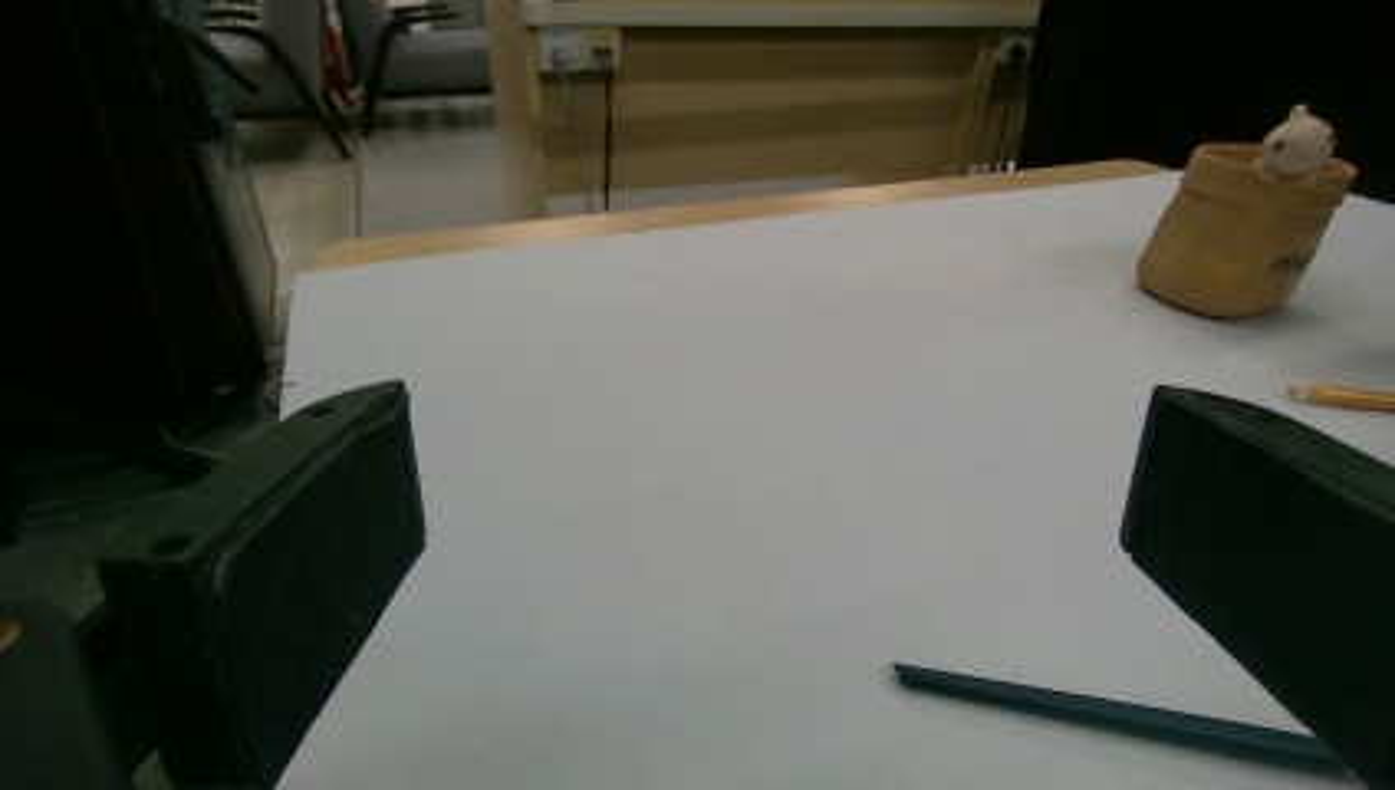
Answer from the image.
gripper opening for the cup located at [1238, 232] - 0.07 meters.
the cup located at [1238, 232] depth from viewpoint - 0.36 meters.
